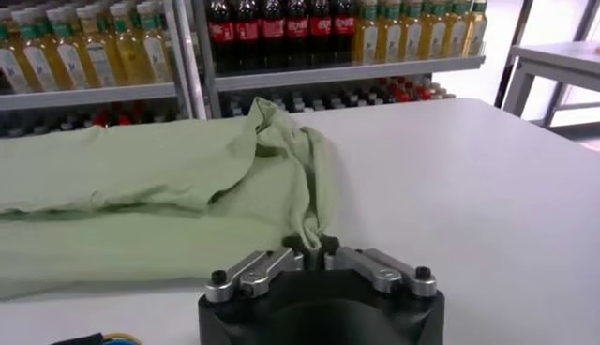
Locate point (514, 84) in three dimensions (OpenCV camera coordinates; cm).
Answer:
(62.6, -26.3, 90.2)

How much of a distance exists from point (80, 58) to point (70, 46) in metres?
0.033

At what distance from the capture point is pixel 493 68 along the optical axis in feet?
5.115

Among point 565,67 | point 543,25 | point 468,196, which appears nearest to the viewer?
point 468,196

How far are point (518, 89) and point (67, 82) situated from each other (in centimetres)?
128.6

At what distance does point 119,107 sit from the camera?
920mm

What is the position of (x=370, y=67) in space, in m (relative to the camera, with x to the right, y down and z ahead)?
(0.203, -0.318, 0.922)

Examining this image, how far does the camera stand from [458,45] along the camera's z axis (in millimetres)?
989

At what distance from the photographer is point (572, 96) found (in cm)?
203.2

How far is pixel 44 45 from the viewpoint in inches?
31.28

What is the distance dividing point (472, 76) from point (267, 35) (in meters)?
1.191

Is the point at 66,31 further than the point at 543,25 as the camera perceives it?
No

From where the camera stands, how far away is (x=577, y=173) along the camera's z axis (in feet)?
0.959

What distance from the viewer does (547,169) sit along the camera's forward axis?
0.300 meters

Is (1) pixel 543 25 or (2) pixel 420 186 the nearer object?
(2) pixel 420 186

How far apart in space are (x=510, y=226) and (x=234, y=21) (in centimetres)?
83.7

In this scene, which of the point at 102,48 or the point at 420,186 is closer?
the point at 420,186

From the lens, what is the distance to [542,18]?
1.628m

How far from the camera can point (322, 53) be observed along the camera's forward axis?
91.2 centimetres

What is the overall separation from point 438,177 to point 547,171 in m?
0.110

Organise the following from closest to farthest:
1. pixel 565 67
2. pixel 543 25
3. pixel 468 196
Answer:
pixel 468 196 → pixel 565 67 → pixel 543 25

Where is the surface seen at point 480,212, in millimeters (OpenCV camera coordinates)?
(146, 32, 251)

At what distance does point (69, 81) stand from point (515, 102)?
128.4 centimetres
